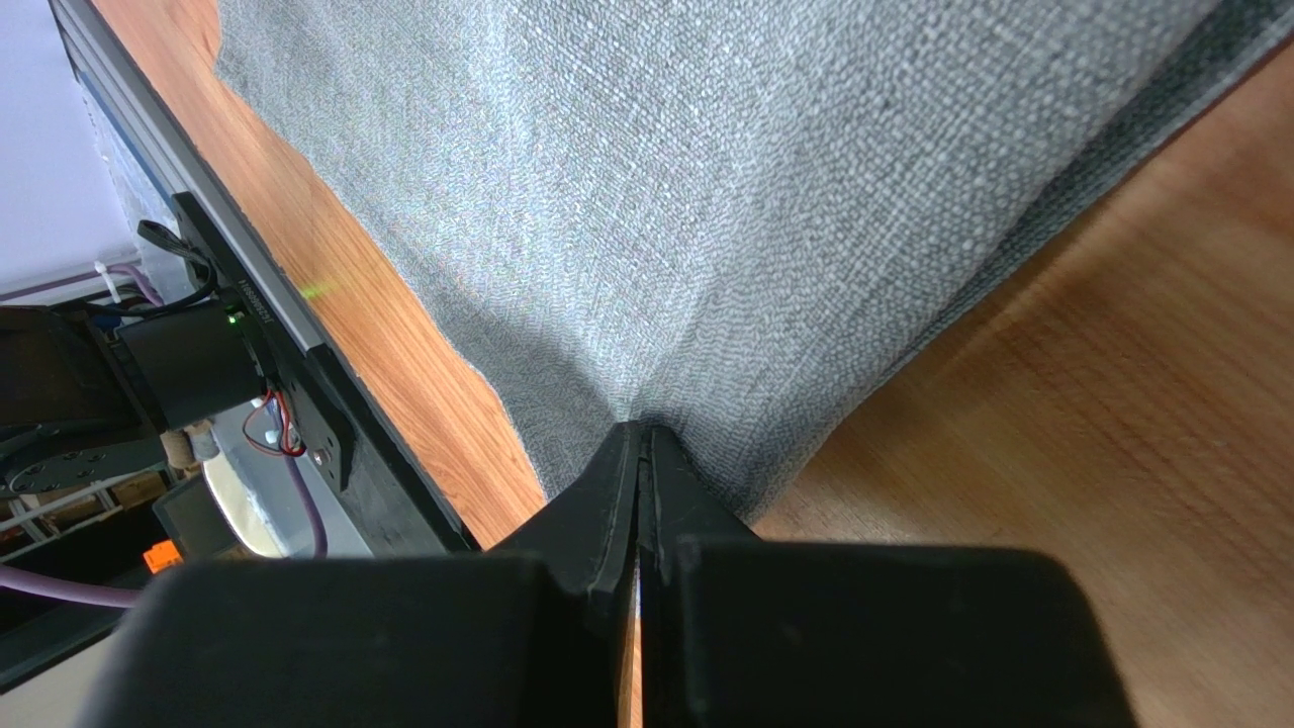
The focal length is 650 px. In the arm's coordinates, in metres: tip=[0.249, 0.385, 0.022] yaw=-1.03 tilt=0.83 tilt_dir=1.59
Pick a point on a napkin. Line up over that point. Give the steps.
Napkin: at (683, 182)
Spot straight below the gripper: (655, 424)
Gap right in the image ≈ 0.011 m
Gap up in the image ≈ 0.059 m
Image right, in the arm's axes = (cos(yaw), sin(yaw)) = (cos(-1.03), sin(-1.03)) = (0.515, -0.857)
Image up, in the arm's axes = (-sin(yaw), cos(yaw)) = (0.857, 0.515)
Move = gap right · image right + gap up · image up = 0.011 · (0.515, -0.857) + 0.059 · (0.857, 0.515) = (0.056, 0.021) m
Target = tip + move = (0.249, 0.385) + (0.056, 0.021) = (0.305, 0.406) m
Length of the move = √(0.056² + 0.021²) = 0.060 m
Lined up to begin with (within 0.02 m)? 0.060 ≥ 0.02, so no
